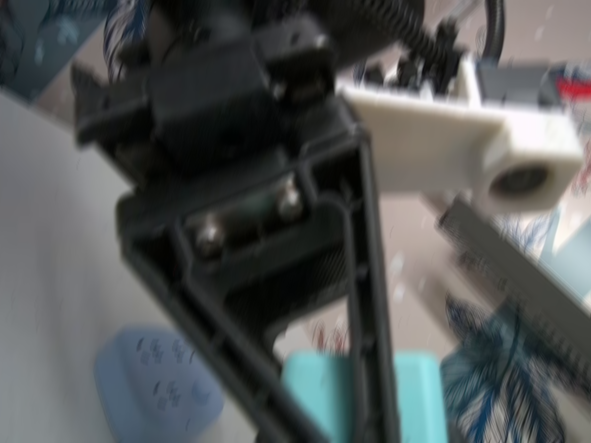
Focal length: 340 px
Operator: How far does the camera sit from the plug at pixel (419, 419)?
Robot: 71 mm
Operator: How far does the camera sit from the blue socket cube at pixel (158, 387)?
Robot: 311 mm
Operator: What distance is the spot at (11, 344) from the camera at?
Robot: 288 mm
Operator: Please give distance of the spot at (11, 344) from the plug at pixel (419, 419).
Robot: 317 mm
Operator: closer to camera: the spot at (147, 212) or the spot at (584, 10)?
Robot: the spot at (147, 212)
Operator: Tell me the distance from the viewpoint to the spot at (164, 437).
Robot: 293 mm
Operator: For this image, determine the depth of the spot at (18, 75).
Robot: 597 mm
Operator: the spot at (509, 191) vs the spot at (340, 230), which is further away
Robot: the spot at (509, 191)
